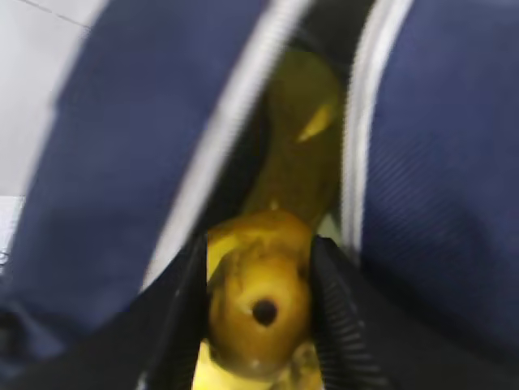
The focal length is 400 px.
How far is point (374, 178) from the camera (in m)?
0.100
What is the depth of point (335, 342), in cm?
9.0
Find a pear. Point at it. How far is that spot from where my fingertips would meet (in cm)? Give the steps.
Where the fingertips would meet: at (257, 263), depth ~ 12.1 cm
Pear: at (257, 313), depth ~ 9.3 cm
Forward = object depth - fingertip depth = 9.3 - 12.1 = -2.8 cm
Right of the fingertips ~ 0.0 cm
Down from the fingertips ~ 0.5 cm
Distance = sqrt(forward**2 + right**2 + down**2) = sqrt((-2.8)**2 + 0.0**2 + 0.5**2) = 2.8 cm
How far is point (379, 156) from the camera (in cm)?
9.9
